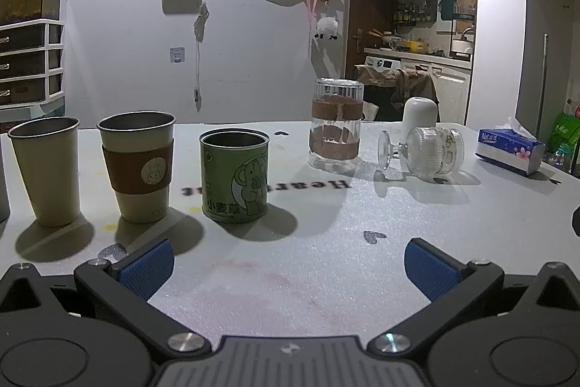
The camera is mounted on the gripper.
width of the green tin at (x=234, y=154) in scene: 7 centimeters
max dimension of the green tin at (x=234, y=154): 10 centimeters
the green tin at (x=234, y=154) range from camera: 33 centimeters
